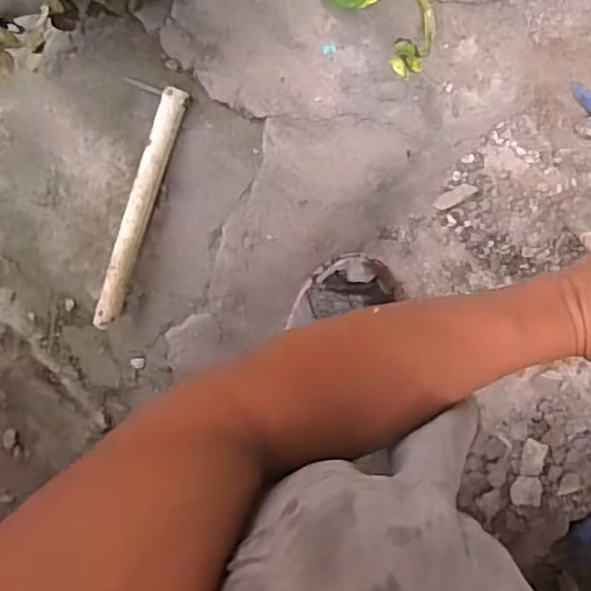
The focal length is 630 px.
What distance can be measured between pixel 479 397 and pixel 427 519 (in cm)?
43.1

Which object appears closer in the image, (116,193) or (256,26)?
(256,26)

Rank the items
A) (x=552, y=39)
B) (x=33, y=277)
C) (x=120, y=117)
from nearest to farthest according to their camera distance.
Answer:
(x=552, y=39) < (x=120, y=117) < (x=33, y=277)

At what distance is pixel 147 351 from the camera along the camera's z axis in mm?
634

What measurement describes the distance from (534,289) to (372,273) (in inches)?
7.28

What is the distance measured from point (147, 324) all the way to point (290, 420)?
1.178ft

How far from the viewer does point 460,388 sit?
1.196ft

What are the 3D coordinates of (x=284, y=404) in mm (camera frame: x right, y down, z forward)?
(-4, 48, 293)

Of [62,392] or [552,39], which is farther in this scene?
[62,392]

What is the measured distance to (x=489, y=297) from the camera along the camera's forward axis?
371 mm

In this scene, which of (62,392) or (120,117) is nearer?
(120,117)

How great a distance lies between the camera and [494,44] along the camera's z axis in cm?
52.8

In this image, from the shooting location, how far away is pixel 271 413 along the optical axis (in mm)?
289

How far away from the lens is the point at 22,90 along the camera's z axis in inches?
24.00

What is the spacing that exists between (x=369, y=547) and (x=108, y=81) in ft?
1.712

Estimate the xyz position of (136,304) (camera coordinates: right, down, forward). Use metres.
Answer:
(-0.146, 0.006, 0.618)

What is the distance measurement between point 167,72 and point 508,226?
0.342 m

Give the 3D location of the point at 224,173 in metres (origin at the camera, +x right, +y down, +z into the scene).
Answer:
(-0.062, -0.110, 0.568)

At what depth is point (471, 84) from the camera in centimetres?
53.7

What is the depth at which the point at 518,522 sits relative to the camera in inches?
23.48

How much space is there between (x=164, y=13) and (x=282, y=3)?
0.348 feet

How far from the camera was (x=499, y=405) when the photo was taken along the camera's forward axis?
1.945 ft

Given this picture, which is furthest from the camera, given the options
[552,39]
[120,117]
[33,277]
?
[33,277]
